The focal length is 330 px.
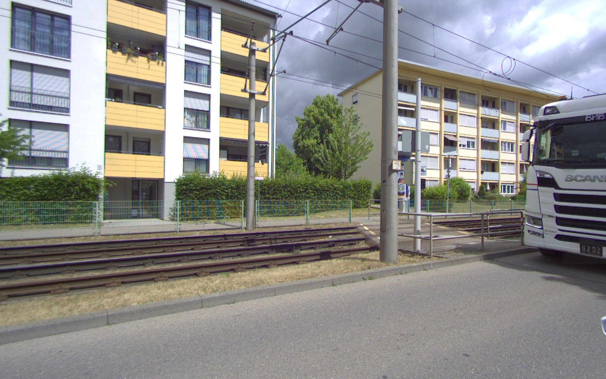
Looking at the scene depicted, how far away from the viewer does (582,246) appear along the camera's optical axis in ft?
21.3

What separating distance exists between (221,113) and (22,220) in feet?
44.1

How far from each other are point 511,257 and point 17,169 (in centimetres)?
2043

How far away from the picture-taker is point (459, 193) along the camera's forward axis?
33.3 m

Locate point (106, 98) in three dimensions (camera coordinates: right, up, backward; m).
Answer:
(-10.79, 4.77, -17.81)

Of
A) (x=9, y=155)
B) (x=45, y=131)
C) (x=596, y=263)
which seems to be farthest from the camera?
(x=45, y=131)

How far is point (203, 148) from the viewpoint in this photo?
2077cm

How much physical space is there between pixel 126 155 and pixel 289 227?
11419 mm

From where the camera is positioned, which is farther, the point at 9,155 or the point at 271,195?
the point at 271,195

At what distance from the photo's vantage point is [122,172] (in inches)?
718

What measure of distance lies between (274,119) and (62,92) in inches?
483

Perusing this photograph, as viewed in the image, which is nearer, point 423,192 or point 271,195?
point 271,195

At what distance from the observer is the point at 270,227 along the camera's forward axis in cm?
1334

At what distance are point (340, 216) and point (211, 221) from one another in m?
7.07

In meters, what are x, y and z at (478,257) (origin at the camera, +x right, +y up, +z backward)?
(3.77, -1.40, -7.11)

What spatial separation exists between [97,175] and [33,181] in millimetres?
2347

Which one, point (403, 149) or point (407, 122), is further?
point (407, 122)

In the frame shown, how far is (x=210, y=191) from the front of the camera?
17.7 meters

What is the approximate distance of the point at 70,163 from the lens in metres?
16.8

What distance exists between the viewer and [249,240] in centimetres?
1008

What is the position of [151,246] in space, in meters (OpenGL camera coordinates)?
(-4.02, -1.44, -8.65)

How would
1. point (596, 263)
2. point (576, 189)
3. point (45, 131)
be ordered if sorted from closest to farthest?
point (576, 189)
point (596, 263)
point (45, 131)

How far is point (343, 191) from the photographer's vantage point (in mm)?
22966
